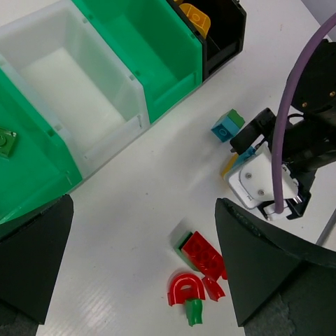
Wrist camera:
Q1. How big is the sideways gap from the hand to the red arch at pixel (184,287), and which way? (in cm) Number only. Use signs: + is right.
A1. 4.8

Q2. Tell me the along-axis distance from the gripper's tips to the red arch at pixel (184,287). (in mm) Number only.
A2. 34

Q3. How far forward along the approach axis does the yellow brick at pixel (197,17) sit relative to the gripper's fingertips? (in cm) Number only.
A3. 39.5

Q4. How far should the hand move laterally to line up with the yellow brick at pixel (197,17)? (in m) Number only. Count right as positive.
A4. 0.071

